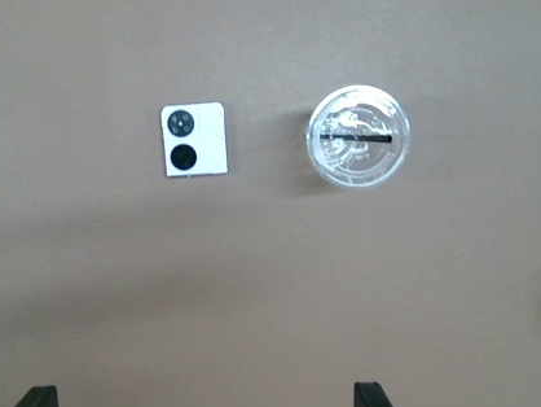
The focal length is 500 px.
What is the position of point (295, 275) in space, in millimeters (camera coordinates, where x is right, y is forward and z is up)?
(31, 640, -92)

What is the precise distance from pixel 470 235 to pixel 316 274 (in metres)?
0.20

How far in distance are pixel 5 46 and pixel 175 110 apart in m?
0.22

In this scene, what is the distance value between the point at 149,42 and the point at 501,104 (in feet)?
1.41

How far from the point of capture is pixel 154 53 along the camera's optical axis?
590mm

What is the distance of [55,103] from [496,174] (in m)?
0.55

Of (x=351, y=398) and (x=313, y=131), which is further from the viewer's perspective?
(x=351, y=398)

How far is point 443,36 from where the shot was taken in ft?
1.99

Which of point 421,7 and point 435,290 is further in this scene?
point 435,290

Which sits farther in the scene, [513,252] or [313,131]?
[513,252]

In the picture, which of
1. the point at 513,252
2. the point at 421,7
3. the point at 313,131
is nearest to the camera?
the point at 313,131

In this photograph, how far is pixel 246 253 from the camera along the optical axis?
0.63 m

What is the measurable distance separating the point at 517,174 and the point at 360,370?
0.32 m

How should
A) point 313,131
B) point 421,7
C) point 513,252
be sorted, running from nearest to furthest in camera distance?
point 313,131
point 421,7
point 513,252

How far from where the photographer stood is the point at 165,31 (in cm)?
58.7

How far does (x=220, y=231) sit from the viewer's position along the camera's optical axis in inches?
24.65

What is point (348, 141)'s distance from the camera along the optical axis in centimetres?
48.9

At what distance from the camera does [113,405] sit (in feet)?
2.13

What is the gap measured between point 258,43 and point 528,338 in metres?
0.52

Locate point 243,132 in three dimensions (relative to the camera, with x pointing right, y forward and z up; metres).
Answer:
(-0.033, 0.611, 0.086)

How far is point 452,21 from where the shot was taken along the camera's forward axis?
0.61 metres

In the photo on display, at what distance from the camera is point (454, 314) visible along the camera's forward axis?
0.66 m

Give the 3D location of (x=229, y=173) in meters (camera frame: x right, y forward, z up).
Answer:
(-0.051, 0.616, 0.037)
